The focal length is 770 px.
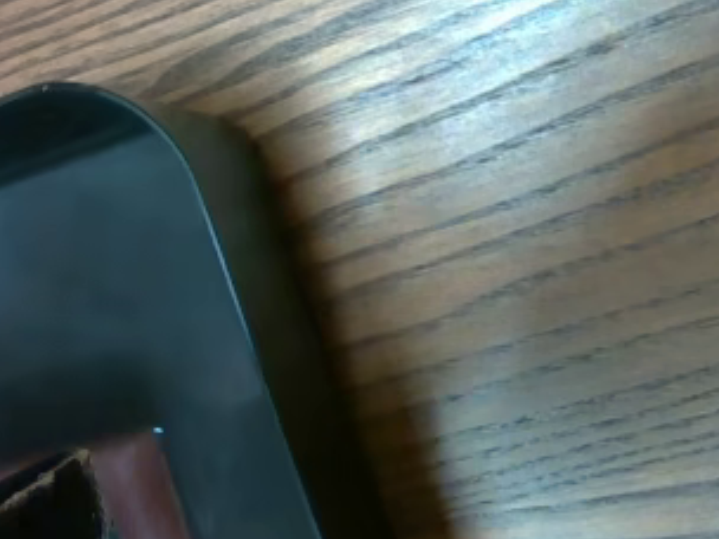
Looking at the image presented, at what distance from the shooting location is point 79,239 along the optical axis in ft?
0.62

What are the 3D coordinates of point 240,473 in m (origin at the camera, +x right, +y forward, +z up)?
(-0.027, 0.193, -0.048)

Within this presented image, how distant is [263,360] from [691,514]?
10.1 cm

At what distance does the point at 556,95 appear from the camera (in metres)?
0.15

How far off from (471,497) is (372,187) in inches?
2.95

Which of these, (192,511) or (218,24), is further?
(192,511)

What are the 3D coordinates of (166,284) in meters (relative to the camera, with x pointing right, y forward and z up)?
(-0.044, 0.186, -0.003)

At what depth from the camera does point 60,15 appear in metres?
0.18

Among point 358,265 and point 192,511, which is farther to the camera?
point 192,511

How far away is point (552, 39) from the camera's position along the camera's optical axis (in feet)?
0.49

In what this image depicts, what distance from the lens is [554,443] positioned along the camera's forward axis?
0.557ft

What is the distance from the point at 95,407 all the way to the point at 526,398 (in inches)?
4.13

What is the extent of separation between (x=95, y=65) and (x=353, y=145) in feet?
0.21

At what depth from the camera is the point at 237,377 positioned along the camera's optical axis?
0.611 feet

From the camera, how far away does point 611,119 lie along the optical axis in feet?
0.49

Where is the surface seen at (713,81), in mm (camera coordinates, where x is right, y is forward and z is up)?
(70, 141, 37)

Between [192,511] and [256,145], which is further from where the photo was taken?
[192,511]

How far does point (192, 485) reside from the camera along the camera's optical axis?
0.647 feet

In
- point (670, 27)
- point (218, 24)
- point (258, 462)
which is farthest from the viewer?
point (258, 462)

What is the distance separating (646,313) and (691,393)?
0.02 meters

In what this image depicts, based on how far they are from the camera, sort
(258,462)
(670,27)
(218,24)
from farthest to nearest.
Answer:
(258,462) → (218,24) → (670,27)

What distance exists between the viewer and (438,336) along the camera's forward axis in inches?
6.77

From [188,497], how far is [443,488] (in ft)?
0.21
